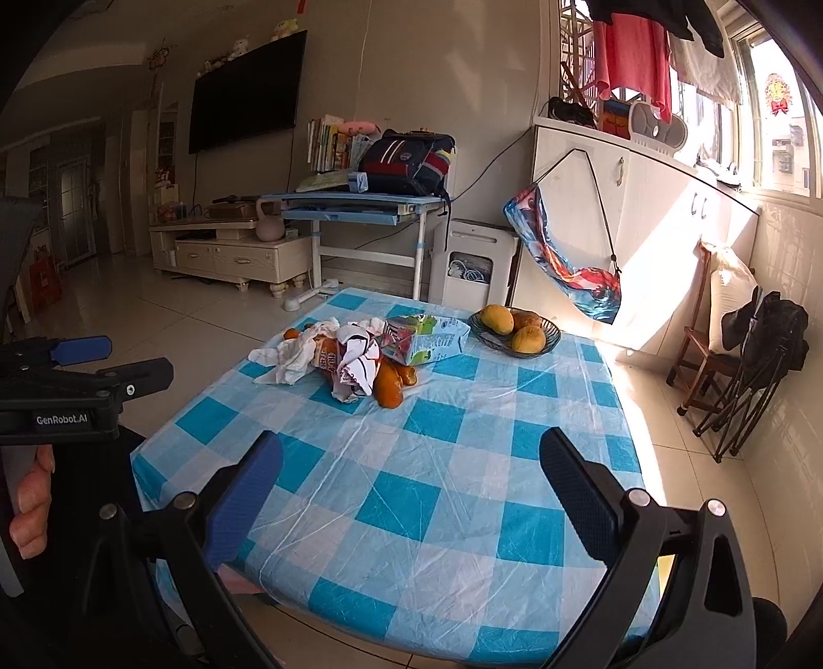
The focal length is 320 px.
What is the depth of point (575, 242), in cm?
112.0
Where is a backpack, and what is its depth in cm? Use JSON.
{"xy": [404, 163], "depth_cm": 102.8}
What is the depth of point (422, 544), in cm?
19.8
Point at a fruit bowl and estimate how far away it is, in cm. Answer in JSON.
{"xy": [501, 342], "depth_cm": 47.2}
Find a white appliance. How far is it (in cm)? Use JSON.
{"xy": [469, 263], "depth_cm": 135.7}
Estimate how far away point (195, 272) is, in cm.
177.4
